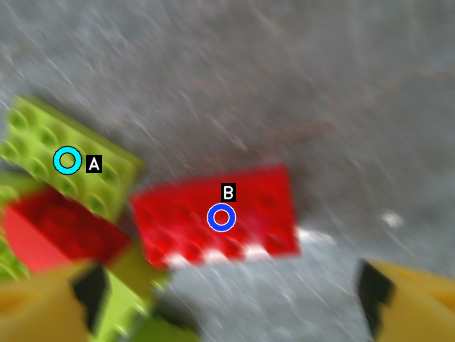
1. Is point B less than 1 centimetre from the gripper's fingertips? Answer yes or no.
no
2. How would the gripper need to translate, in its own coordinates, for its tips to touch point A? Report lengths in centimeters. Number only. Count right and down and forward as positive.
(-7.4, -2.1, 4.6)
